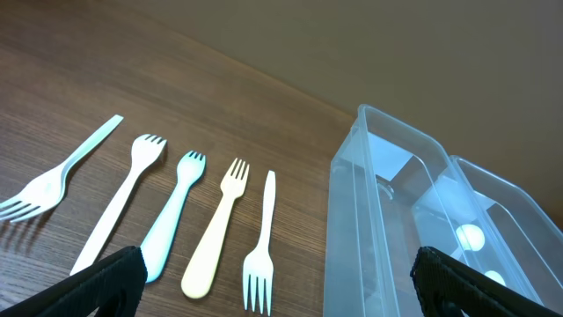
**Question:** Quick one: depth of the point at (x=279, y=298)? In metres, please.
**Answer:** Close to 0.239 metres.

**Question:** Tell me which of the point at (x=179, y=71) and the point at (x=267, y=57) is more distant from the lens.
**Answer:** The point at (x=267, y=57) is further away.

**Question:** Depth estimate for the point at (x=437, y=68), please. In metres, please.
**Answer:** Close to 0.528 metres.

